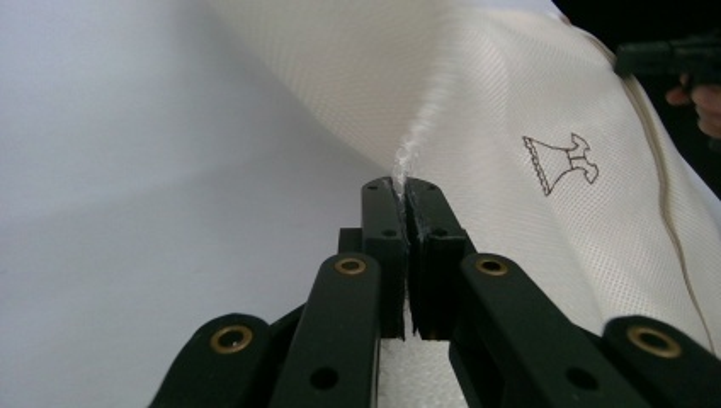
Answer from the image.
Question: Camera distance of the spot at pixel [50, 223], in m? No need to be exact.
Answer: Approximately 0.16 meters

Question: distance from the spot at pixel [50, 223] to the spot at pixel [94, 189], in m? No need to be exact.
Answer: Approximately 0.02 meters

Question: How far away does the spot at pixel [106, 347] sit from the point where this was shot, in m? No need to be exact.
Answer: Approximately 0.15 meters

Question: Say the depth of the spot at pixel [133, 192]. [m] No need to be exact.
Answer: Approximately 0.18 meters

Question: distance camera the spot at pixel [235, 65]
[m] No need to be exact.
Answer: Approximately 0.23 meters

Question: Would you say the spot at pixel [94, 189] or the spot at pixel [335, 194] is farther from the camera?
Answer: The spot at pixel [335, 194]

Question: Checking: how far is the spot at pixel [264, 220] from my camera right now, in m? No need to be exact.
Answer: Approximately 0.20 meters

